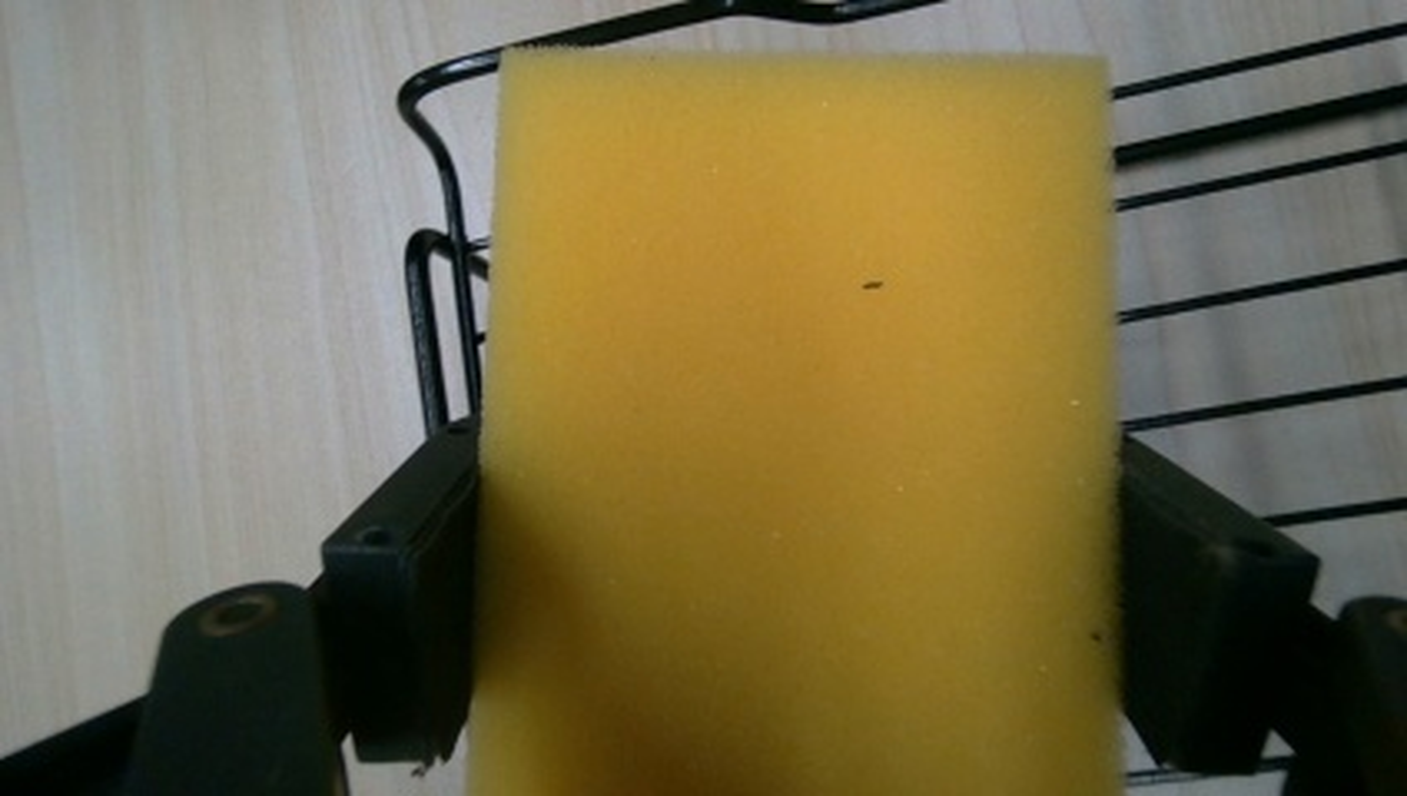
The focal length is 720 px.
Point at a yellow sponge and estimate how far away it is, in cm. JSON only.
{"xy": [794, 598], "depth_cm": 7.3}
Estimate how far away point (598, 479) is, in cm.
7.4
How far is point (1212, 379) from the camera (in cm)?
14.4
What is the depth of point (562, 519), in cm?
7.4
